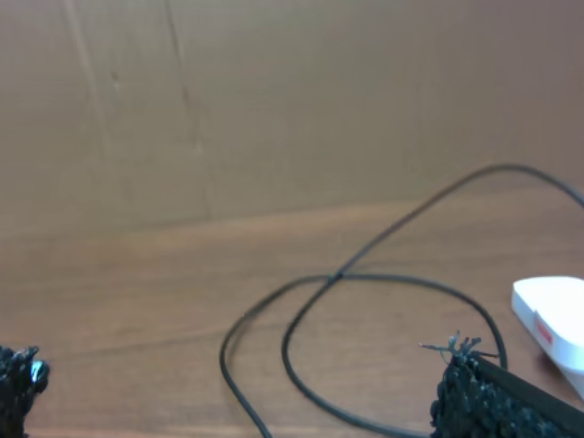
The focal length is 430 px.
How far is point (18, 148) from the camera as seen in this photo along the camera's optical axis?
61.6 centimetres

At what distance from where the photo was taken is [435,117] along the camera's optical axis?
59.0cm

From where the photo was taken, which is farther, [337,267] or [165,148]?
[165,148]

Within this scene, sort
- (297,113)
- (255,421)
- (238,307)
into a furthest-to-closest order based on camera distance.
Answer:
(297,113), (238,307), (255,421)

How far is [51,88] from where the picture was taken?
57.9cm

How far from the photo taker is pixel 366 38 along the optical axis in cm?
55.1

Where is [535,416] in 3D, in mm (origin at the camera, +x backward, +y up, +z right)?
(-72, -31, 38)

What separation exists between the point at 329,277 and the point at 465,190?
279 millimetres

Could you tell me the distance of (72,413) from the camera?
33.1 centimetres

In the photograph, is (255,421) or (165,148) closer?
(255,421)

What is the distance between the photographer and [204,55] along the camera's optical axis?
0.560 m

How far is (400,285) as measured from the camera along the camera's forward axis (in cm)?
44.6

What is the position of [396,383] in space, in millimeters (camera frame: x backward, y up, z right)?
(-333, -125, 78)

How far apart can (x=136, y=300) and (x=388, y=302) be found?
276mm

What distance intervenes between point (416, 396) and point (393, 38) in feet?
1.399

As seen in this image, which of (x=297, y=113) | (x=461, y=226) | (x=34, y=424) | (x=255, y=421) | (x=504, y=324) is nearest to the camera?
(x=255, y=421)

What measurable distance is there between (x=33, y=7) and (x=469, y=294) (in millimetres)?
642

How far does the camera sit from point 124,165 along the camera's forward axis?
625 mm

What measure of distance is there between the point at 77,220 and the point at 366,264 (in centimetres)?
47.3

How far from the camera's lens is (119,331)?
1.393ft

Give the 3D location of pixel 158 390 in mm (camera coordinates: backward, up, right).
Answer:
(-347, -145, -113)

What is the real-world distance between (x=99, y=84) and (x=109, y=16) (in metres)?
0.092

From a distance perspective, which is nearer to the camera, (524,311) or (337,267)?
(524,311)
